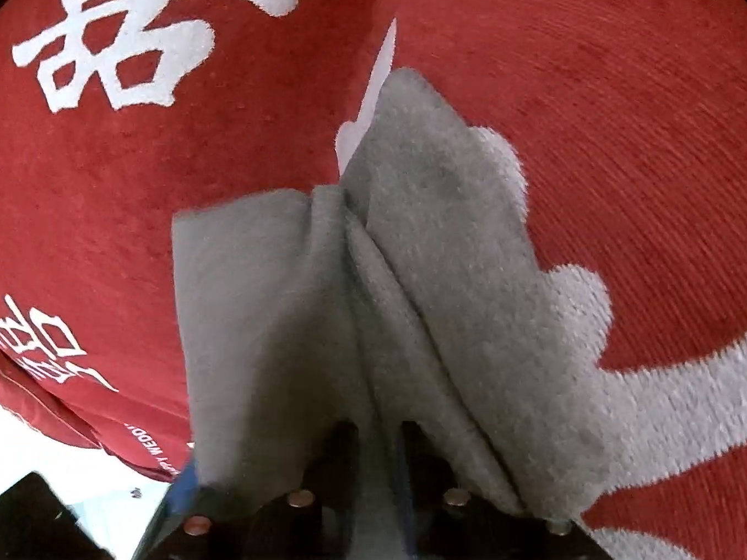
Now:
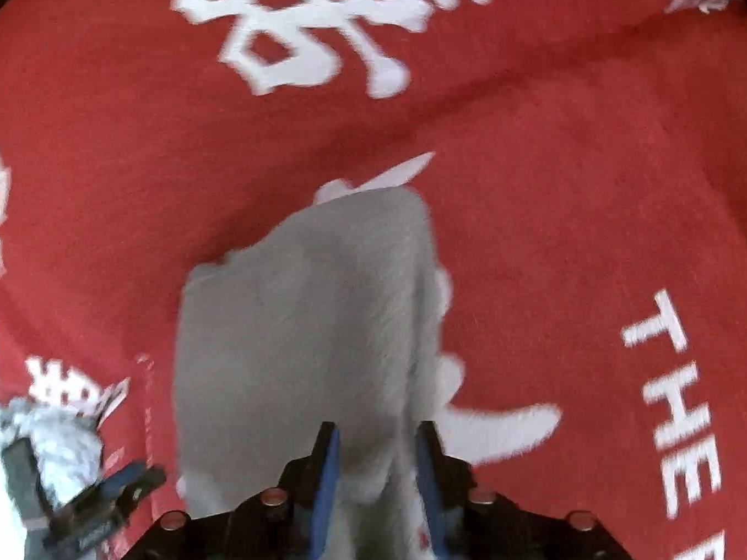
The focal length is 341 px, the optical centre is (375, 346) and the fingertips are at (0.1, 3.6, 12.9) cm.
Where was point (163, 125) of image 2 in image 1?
[128, 192]
